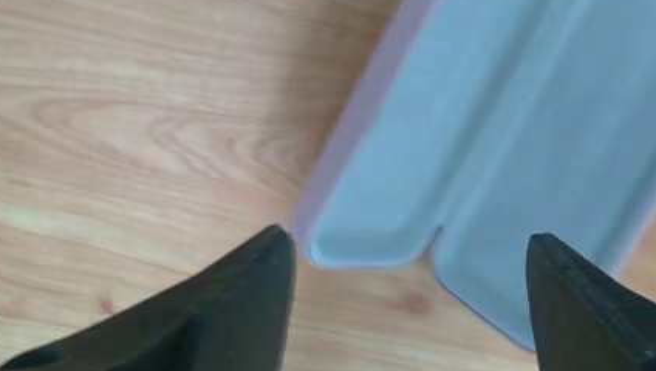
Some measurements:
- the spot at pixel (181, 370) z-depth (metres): 0.08
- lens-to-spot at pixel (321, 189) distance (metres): 0.24
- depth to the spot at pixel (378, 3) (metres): 0.25
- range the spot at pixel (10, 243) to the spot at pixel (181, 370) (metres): 0.23
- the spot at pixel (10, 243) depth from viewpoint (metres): 0.28
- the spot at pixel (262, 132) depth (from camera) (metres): 0.27
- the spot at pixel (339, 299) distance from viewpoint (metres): 0.30
